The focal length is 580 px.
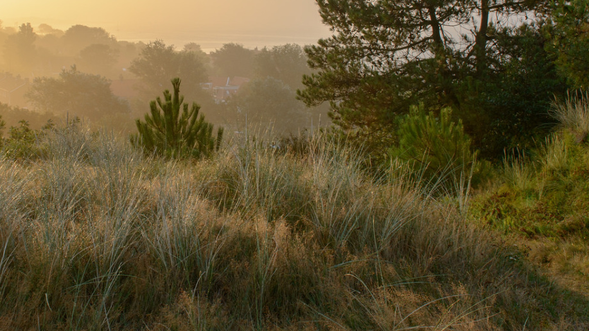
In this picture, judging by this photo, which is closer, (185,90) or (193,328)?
(193,328)

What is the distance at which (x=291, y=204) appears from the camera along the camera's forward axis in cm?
531

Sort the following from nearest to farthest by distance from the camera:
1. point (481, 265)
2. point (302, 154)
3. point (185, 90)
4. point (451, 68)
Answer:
1. point (481, 265)
2. point (302, 154)
3. point (451, 68)
4. point (185, 90)

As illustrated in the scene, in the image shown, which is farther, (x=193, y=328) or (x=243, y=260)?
(x=243, y=260)

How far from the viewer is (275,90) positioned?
5834cm

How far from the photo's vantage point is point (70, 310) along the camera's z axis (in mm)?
3405

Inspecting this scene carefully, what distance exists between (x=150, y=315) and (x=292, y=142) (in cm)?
895

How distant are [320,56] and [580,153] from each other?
8.11m

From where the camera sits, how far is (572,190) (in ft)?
27.7

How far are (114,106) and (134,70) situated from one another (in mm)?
14103

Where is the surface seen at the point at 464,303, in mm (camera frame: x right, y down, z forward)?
(1002, 827, 3971)

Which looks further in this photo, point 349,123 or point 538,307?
point 349,123

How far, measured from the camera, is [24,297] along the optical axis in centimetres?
338

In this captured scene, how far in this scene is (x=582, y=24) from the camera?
453 inches

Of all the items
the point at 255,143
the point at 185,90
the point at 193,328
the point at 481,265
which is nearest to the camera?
the point at 193,328

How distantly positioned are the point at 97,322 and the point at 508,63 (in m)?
13.3

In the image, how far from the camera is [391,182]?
6289 millimetres

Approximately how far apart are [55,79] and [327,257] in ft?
206

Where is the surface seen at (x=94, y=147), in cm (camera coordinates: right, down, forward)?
(-254, -22, 710)

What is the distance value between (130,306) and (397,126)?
10849 millimetres

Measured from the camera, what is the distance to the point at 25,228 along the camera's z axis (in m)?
4.00

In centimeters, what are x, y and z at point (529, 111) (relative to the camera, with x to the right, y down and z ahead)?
(500, -125, 1381)

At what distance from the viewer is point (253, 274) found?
13.0ft
